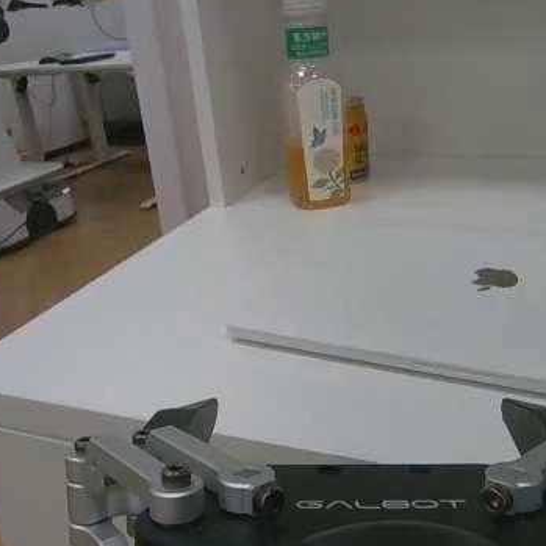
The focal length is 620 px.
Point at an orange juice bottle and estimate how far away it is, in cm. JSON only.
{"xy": [315, 100], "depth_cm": 58.4}
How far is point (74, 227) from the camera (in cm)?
302.7
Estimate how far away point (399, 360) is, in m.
0.34
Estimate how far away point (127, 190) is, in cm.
357.0
